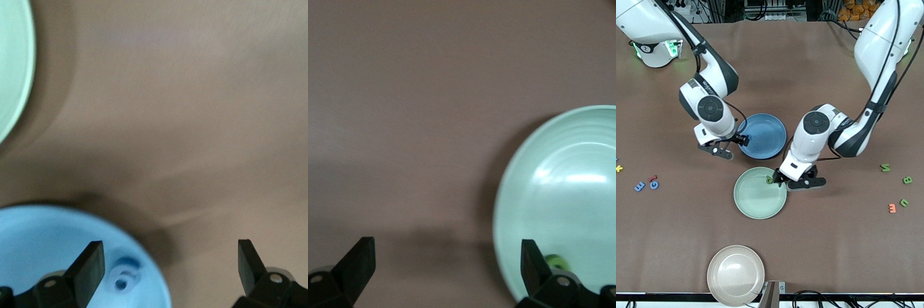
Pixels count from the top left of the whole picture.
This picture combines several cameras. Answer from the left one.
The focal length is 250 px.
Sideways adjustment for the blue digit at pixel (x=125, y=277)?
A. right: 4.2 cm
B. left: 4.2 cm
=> B
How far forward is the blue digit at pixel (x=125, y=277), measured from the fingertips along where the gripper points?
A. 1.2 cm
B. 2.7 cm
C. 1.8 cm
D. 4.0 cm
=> D
